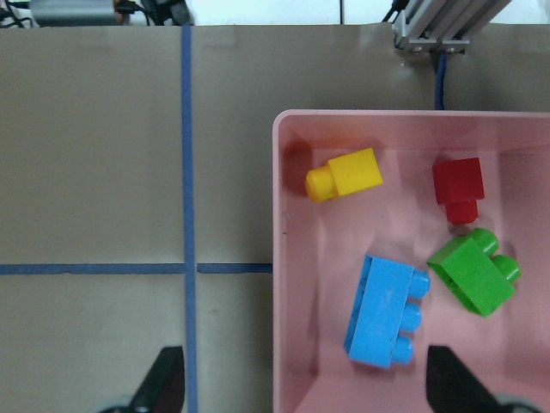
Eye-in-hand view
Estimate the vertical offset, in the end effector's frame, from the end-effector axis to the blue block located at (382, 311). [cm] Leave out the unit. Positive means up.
-5.6
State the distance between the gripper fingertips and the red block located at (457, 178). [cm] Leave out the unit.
26.5
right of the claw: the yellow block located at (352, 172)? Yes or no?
Yes
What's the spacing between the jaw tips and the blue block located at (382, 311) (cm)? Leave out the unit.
21.3
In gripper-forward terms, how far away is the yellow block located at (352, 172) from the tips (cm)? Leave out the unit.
19.6
